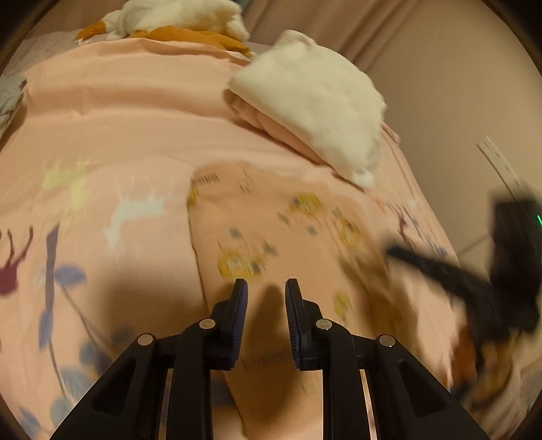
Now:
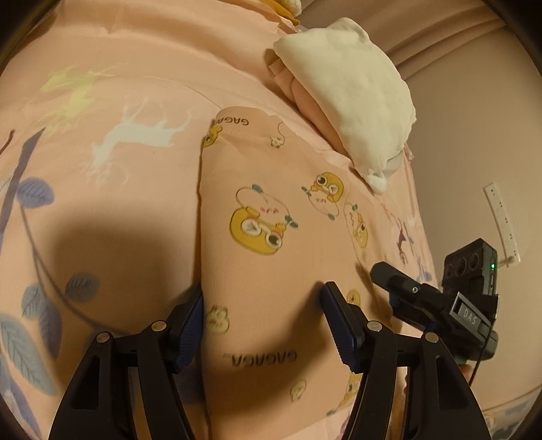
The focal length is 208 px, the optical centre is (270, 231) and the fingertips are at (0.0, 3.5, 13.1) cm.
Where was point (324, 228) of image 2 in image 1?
[304, 243]
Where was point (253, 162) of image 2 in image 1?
[229, 210]
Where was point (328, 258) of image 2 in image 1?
[312, 269]
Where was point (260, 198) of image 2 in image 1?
[237, 240]
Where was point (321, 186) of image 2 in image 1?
[296, 207]
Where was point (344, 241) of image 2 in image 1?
[328, 249]
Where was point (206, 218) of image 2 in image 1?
[202, 267]
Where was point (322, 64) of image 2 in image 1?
[278, 90]
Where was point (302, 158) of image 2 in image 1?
[273, 190]
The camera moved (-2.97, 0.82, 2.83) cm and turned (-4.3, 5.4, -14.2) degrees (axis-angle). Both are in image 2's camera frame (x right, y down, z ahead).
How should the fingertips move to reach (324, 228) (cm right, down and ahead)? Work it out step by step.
Match in image 1: (304, 243)
Lens distortion: small
Without the rotation = (304, 243) rotated by (4.3, -5.4, 14.2) degrees = (282, 233)
Parallax in x = 282 - 324 = -42 px
Pixels from centre = 282 - 270 = 12 px
Depth = (focal length * move right - pixels from centre * move ahead) / parallax = (208 * (-2.97) - 12 * 2.83) / (-42) = (-617.76 - 33.96) / (-42) = -651.72 / (-42) = 15.5 cm
Right of the camera = (x - centre x) * depth / focal length = (324 - 270) * 15.5 / 208 = 4.0 cm
Down from the camera = (y - centre y) * depth / focal length = (228 - 231) * 15.5 / 208 = -0.2 cm
Offset = (right, down, depth) - fingertips = (4.0, -0.2, 15.5) - (0.0, 3.5, 13.1) = (4.0, -3.7, 2.4) cm
Between the fingers? no
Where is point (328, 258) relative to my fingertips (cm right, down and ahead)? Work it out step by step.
Match in image 1: (312, 269)
Lens distortion: small
Without the rotation = (312, 269) rotated by (4.3, -5.4, 14.2) degrees = (283, 259)
Parallax in x = 283 - 328 = -45 px
Pixels from centre = 283 - 270 = 13 px
Depth = (focal length * move right - pixels from centre * move ahead) / parallax = (208 * (-2.97) - 13 * 2.83) / (-45) = (-617.76 - 36.79) / (-45) = -654.55 / (-45) = 14.5 cm
Right of the camera ~ 4.3 cm
Down from the camera ~ 1.9 cm
Offset = (right, down, depth) - fingertips = (4.3, 1.9, 14.5) - (0.0, 3.5, 13.1) = (4.3, -1.6, 1.4) cm
Between the fingers? no
